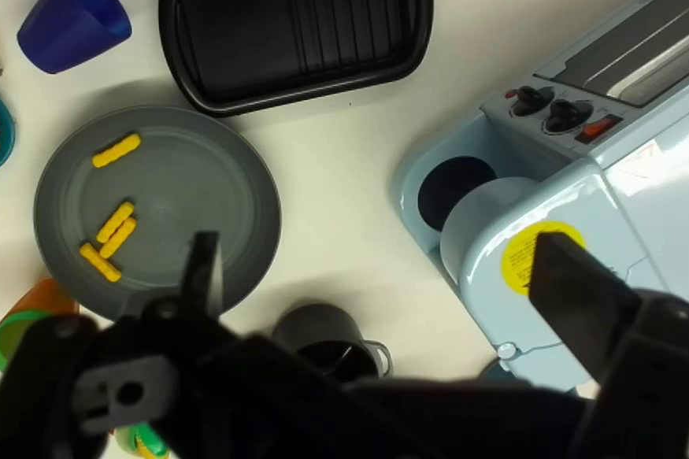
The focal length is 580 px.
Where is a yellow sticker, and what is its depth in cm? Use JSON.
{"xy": [516, 262], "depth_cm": 44.0}
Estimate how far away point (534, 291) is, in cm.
15.6
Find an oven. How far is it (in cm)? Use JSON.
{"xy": [662, 191], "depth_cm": 43.3}
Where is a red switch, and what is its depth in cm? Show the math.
Location: (598, 128)
Edges: (577, 140), (614, 115)
Span in the image = √((614 - 577)² + (140 - 115)²) = 45 px
Real span ≈ 3.2 cm
Distance = focal length × real span / span in the image = 580 × 3.2 / 45 = 41.2 cm
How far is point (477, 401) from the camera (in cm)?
9.2
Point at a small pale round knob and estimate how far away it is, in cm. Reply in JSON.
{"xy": [508, 350], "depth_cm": 46.8}
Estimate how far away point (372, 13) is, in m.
0.56
